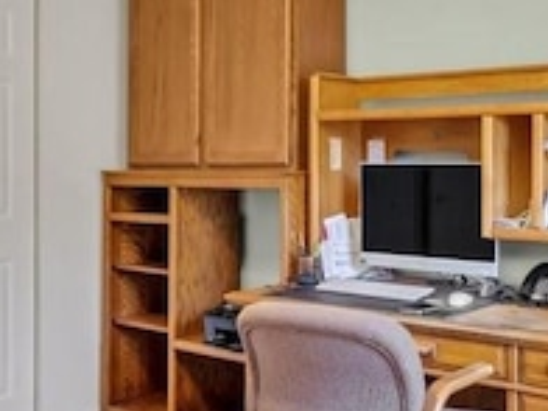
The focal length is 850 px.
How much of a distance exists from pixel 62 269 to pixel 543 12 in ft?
8.12

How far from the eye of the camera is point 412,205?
3062mm

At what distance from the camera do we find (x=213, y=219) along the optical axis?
401cm

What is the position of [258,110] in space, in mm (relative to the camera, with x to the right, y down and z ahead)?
(-48, -398, 3562)

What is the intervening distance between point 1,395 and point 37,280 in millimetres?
520

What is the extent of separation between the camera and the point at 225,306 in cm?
396

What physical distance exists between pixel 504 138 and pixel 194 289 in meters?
1.70

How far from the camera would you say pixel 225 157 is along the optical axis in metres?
3.72

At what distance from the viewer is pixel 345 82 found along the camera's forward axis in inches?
133

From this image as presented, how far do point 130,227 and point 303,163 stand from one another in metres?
1.19

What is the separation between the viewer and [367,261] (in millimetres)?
3224

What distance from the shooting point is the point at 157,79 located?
4.06 metres

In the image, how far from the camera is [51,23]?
158 inches

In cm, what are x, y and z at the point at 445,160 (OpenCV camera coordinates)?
(67, -17, 319)

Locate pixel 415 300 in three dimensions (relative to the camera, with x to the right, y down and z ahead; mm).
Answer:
(467, 308, 2719)

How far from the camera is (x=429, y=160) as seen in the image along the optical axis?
325 centimetres
